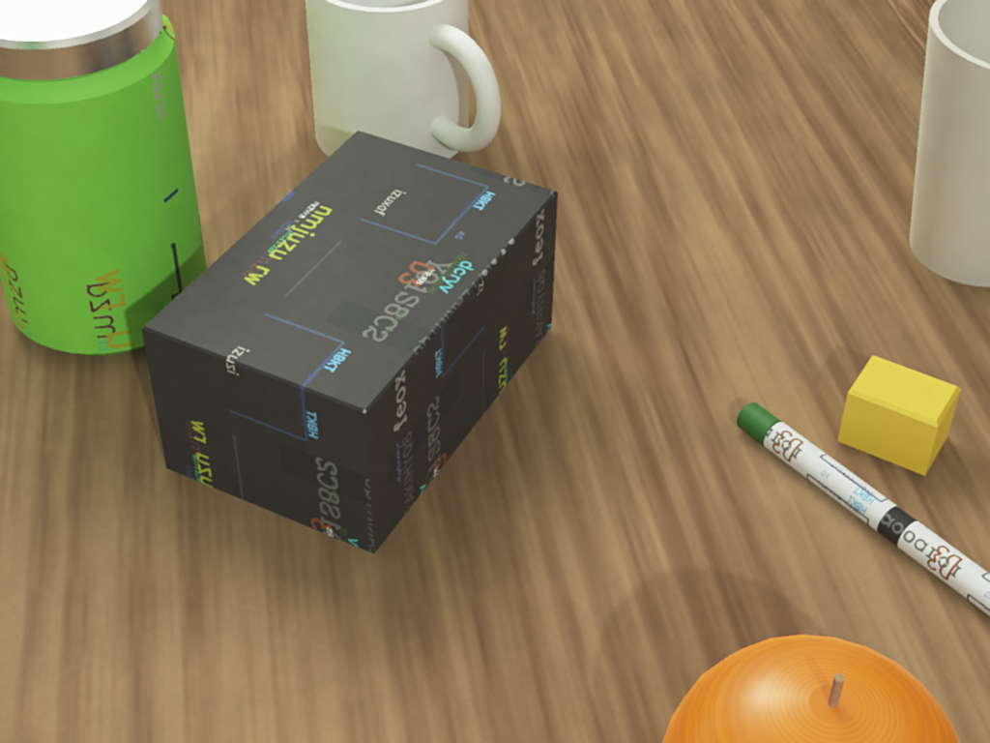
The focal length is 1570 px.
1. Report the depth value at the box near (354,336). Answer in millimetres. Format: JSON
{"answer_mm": 495}
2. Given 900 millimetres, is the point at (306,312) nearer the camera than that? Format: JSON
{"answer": true}
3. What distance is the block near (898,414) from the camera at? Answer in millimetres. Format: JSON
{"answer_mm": 530}
